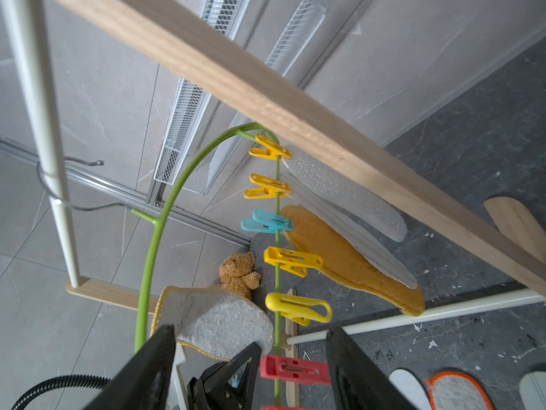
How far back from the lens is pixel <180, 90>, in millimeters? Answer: Approximately 444 millimeters.
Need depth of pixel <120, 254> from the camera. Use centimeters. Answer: Roughly 71.8 centimeters from the viewpoint.
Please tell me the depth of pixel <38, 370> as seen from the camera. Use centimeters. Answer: Estimated at 51.7 centimeters.
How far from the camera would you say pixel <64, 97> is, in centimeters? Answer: Maybe 50.2 centimeters.
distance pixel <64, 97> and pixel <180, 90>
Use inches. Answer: Somewhere around 12.4 inches.
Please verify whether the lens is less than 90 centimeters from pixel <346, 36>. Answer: Yes.
